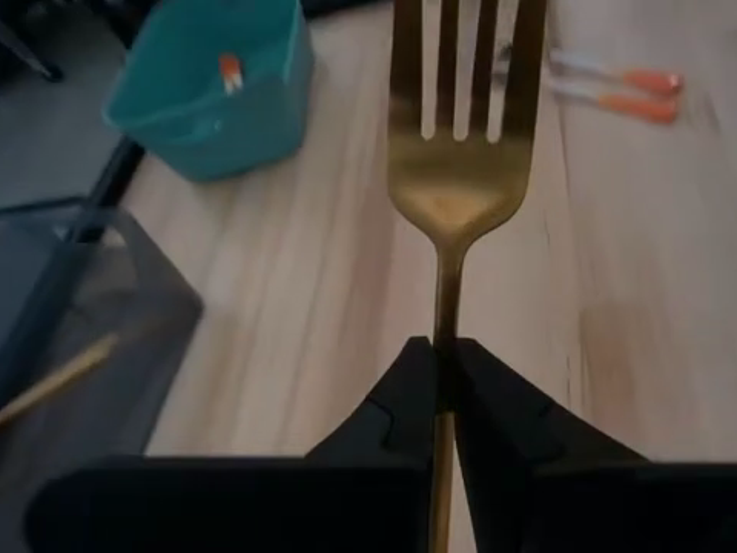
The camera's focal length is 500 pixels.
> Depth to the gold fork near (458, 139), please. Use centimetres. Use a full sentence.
In camera coordinates, the gold fork near (458, 139) has a depth of 9.6 centimetres.
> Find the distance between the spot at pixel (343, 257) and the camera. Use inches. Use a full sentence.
From the lens, the spot at pixel (343, 257) is about 13.3 inches away.
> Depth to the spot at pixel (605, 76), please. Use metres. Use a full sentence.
The camera is separated from the spot at pixel (605, 76) by 0.340 metres.
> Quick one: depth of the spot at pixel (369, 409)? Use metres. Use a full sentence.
Looking through the camera, the spot at pixel (369, 409) is about 0.072 metres away.
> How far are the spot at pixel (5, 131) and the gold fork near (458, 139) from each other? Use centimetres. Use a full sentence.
The distance from the spot at pixel (5, 131) to the gold fork near (458, 139) is 356.9 centimetres.
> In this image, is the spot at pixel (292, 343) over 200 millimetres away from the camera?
Yes.
